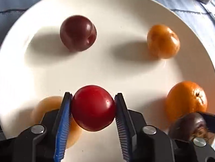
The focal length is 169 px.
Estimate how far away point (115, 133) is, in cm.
15.0
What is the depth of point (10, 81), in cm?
14.3
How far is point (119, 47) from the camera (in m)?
0.21
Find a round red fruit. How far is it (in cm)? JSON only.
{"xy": [92, 111], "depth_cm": 10.3}
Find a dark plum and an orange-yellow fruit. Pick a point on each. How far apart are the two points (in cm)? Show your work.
Dark plum: pixel (78, 32), depth ≈ 16.9 cm
Orange-yellow fruit: pixel (163, 40), depth ≈ 18.2 cm
Difference across the image ≈ 9.7 cm
Depth difference = 18.2 − 16.9 = 1.3 cm
Total distance = √(difference across the image² + depth difference²) = √(9.7² + 1.3²) = 9.8 cm
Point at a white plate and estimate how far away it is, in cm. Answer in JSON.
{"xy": [150, 7], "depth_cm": 23.1}
